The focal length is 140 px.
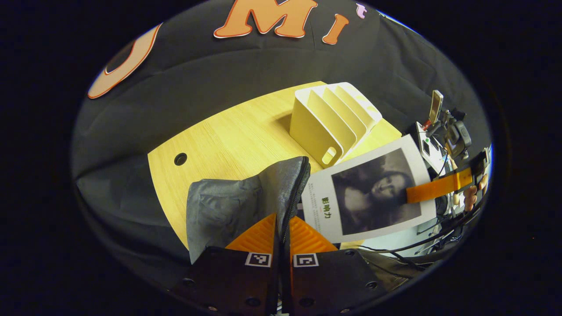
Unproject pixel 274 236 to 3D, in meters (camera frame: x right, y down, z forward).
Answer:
(-0.005, 0.067, 0.095)

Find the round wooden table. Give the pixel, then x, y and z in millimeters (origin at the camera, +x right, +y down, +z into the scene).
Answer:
(228, 136), at (-187, -102, 482)

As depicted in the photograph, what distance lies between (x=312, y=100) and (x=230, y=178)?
38.4 centimetres

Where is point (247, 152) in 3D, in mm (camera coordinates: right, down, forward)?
(-108, -34, 454)

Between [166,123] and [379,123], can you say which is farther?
[379,123]

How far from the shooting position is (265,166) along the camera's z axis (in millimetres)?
428

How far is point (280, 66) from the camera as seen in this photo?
493 millimetres

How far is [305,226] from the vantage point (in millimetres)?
112

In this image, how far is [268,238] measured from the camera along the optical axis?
9.2 centimetres

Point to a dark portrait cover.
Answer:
(369, 195)

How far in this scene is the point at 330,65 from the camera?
570 mm

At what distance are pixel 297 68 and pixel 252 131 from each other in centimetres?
45.1

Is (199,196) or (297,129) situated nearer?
(199,196)

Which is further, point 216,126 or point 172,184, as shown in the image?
point 216,126

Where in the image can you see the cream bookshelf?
(334,121)

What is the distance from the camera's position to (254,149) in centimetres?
46.2

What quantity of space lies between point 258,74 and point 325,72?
16.52 inches

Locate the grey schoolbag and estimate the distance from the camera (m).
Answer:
(228, 206), 0.319 m

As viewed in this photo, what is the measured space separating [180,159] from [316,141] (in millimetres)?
471

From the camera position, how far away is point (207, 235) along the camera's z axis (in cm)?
26.6

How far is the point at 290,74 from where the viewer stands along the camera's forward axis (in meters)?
0.58
